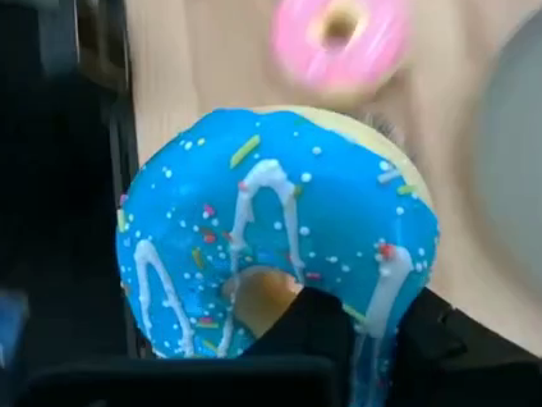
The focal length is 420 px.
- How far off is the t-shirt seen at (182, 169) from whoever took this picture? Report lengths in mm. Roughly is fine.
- I can't find the t-shirt in this picture.
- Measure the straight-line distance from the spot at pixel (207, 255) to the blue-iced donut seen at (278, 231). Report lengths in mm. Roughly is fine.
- Just about 17 millimeters.
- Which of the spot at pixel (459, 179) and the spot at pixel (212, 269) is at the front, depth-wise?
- The spot at pixel (212, 269) is closest.
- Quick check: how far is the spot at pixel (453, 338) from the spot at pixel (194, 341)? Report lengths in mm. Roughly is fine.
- The distance is about 57 millimeters.
